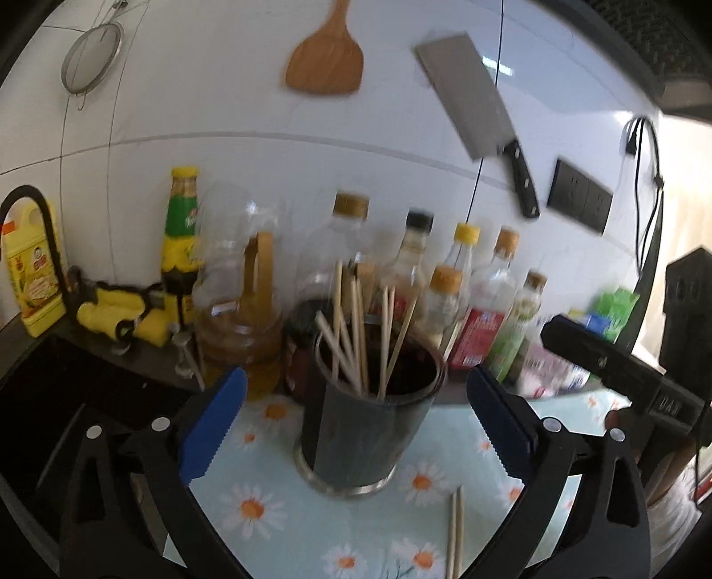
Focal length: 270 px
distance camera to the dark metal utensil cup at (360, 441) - 179 millimetres.
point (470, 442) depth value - 304 millimetres.
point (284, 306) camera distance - 401 millimetres.
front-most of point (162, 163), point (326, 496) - Point (326, 496).
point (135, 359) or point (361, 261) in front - Point (361, 261).
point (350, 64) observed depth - 254 millimetres.
